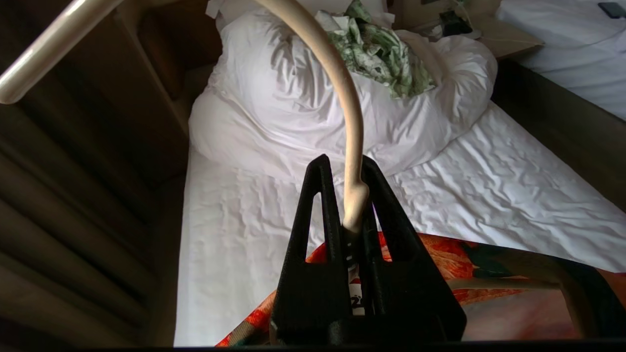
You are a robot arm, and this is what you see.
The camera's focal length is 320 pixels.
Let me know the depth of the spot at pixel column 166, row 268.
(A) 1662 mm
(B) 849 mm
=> (A)
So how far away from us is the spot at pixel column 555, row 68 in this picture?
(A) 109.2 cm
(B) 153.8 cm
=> (B)
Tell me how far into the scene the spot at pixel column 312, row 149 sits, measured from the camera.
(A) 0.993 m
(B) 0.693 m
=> (A)
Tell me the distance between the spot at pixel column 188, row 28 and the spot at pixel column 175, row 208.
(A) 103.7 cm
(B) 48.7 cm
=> (A)
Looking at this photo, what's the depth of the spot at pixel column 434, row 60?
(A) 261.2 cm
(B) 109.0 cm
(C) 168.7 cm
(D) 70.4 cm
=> (B)
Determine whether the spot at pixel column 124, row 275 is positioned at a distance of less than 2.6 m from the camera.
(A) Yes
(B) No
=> (A)
